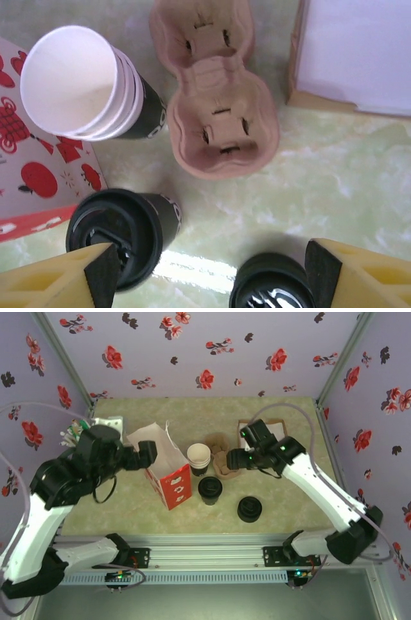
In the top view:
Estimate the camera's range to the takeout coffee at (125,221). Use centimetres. 20.1cm
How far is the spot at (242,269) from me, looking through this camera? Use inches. 10.6in
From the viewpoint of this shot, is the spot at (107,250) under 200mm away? yes
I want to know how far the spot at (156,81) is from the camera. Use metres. 0.335m
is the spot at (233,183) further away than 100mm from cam yes
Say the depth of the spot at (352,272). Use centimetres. 6.5cm
